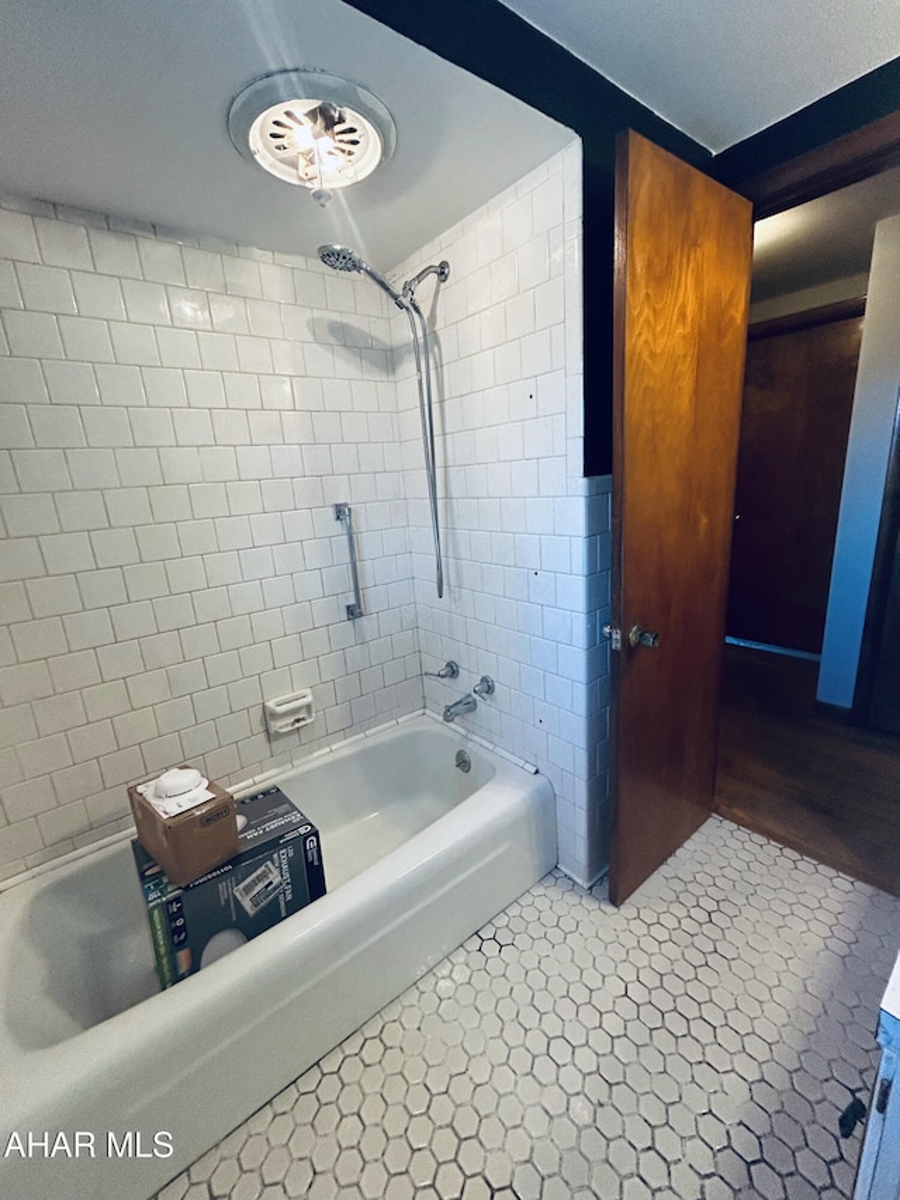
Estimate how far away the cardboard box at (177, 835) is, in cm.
120.8
